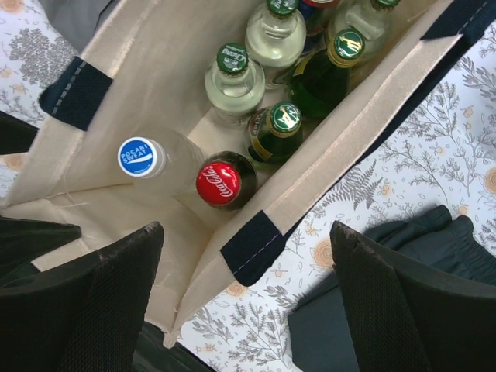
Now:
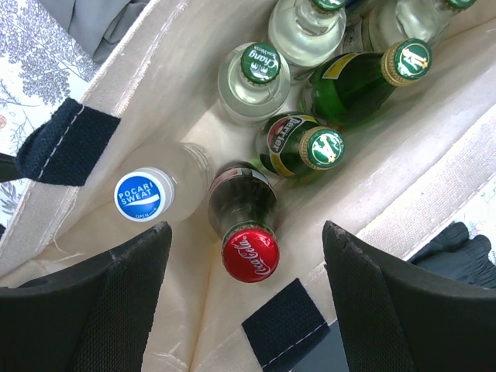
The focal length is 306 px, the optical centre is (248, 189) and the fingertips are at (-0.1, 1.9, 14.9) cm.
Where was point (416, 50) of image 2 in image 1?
[351, 37]
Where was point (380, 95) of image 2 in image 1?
[336, 81]
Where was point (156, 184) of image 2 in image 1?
[150, 147]
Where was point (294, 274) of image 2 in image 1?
[260, 208]
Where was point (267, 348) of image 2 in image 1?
[238, 260]
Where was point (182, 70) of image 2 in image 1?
[167, 61]
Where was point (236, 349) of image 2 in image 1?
[215, 268]
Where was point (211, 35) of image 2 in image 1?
[191, 38]
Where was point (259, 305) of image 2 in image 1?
[233, 234]
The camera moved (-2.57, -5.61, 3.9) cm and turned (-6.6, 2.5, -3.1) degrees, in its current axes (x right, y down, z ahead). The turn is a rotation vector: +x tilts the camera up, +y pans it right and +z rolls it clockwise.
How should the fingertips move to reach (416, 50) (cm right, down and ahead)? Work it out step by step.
In image 1: (351, 37)
Lens distortion: small
With the camera's turn undone = (351, 37) rotated by (6.6, -2.5, 3.1) degrees = (352, -1)
Parallax in x = 352 - 416 = -64 px
Pixels from centre = 352 - 248 = 104 px
Depth = (focal length * move right - pixels from centre * move ahead) / parallax = (306 * (-2.57) - 104 * 3.9) / (-64) = (-786.42 - 405.6) / (-64) = -1192.02 / (-64) = 18.6 cm
Right of the camera ≈ 10.4 cm
Down from the camera ≈ -8.6 cm
From the fingertips = (right, down, depth) - fingertips = (10.4, -8.6, 18.6) - (-0.1, 1.9, 14.9) = (10.5, -10.5, 3.7) cm
Between the fingers? no
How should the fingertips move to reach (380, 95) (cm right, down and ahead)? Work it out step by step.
In image 1: (336, 81)
Lens distortion: small
With the camera's turn undone = (336, 81) rotated by (6.6, -2.5, 3.1) degrees = (332, 46)
Parallax in y = 46 - 95 = -49 px
Pixels from centre = 46 - 189 = -143 px
Depth = (focal length * move down - pixels from centre * move ahead) / parallax = (306 * (-5.61) - (-143) * 3.9) / (-49) = (-1716.66 - (-557.7)) / (-49) = -1158.96 / (-49) = 23.7 cm
Right of the camera ≈ 10.4 cm
Down from the camera ≈ -7.3 cm
From the fingertips = (right, down, depth) - fingertips = (10.4, -7.3, 23.7) - (-0.1, 1.9, 14.9) = (10.5, -9.2, 8.8) cm
Between the fingers? no
